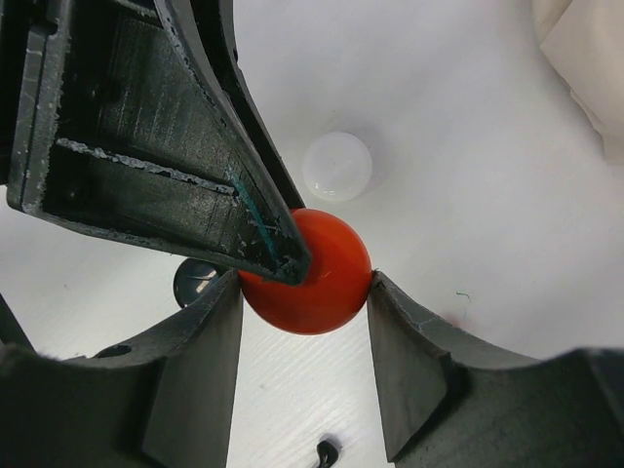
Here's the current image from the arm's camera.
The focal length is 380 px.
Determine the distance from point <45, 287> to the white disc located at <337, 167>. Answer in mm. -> 276 millimetres
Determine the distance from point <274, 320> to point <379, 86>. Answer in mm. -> 208 millimetres
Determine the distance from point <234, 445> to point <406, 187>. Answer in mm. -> 228 millimetres
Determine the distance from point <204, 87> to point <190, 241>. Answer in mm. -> 46 millimetres
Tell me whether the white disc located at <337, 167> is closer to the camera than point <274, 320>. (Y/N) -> N
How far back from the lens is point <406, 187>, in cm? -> 26.9 centimetres
